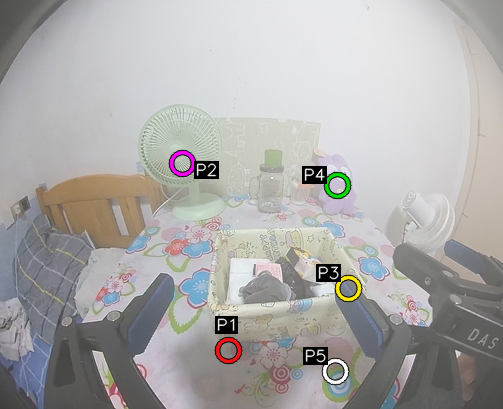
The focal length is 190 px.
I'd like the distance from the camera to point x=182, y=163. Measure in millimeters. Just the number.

428

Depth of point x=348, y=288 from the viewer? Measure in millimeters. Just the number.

94

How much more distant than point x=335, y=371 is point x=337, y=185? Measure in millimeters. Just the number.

391

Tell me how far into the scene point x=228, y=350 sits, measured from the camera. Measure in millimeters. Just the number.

227

